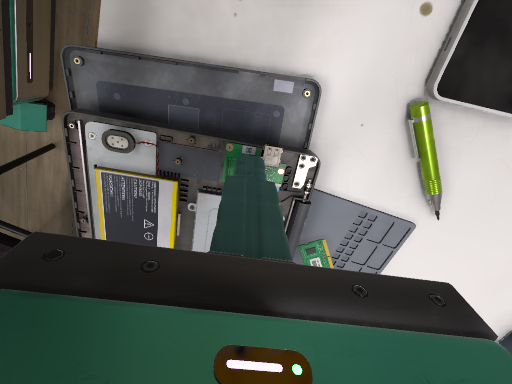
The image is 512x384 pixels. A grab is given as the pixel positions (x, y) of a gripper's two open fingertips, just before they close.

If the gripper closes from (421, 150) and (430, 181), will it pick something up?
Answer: No

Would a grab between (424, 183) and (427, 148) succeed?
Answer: No

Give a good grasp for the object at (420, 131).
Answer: [[406, 174], [445, 159]]

